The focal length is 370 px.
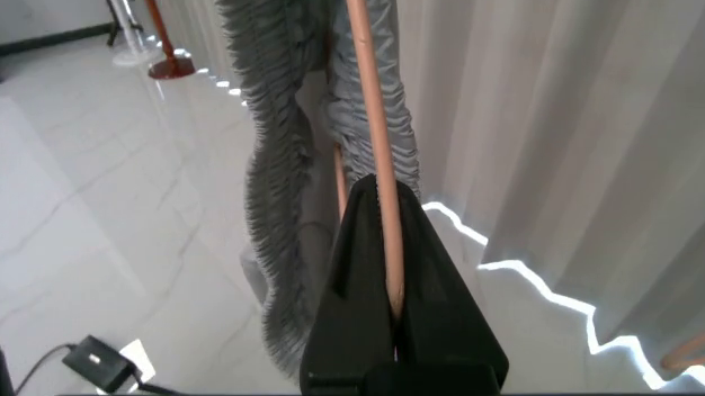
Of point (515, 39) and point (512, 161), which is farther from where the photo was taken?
point (512, 161)

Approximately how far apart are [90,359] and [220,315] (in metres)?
0.382

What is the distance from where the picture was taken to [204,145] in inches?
78.56

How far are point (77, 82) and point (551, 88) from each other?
121.15 inches

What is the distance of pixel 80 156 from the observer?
1.902m

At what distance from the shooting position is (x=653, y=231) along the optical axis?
975 millimetres

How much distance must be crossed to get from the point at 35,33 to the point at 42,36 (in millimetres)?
46

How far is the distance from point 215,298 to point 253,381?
342 millimetres

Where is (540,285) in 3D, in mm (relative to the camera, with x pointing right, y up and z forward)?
(685, -319, 1318)

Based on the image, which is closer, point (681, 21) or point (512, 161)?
point (681, 21)

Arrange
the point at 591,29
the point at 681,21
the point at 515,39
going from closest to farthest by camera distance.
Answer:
the point at 681,21 → the point at 591,29 → the point at 515,39

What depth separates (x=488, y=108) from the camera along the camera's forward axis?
3.920ft

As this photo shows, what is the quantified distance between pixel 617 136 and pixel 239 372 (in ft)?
4.114

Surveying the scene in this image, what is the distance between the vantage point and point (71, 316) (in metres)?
1.209

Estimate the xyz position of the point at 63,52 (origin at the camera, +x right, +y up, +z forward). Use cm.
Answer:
(-250.1, 126.3, 304.7)

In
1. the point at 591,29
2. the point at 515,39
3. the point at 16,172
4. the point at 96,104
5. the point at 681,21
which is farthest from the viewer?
the point at 96,104

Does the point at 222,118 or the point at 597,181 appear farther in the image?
the point at 222,118

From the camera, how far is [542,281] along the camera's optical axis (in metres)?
1.324

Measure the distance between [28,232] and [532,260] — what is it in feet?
6.701

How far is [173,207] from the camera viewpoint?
162.5cm

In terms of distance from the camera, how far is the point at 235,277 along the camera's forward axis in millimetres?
1351

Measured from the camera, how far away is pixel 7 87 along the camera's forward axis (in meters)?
2.543

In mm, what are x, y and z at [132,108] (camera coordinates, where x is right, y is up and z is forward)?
(-1428, 581, 2304)
